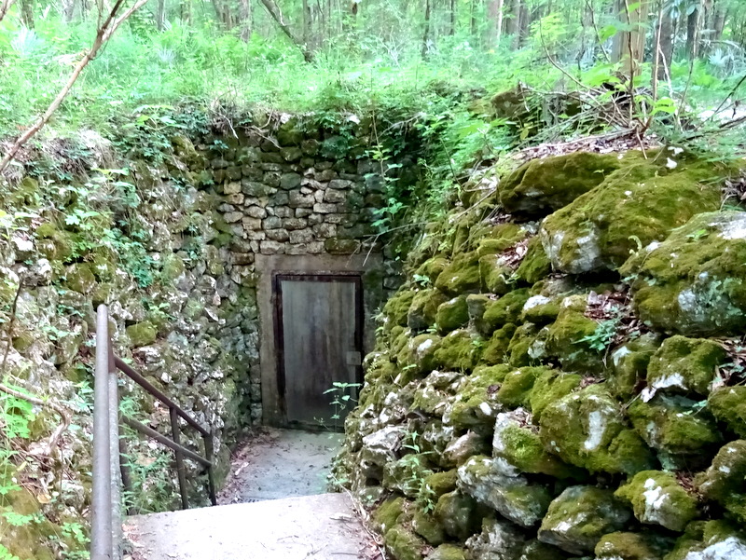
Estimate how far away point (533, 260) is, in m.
2.14
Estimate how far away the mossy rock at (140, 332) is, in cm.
363.3
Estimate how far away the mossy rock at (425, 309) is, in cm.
289.3
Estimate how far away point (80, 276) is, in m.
3.13
